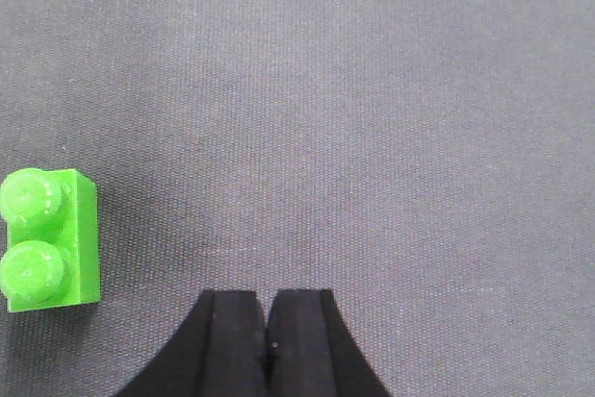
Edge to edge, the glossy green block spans 4.3 cm.
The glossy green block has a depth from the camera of 21.5 cm.
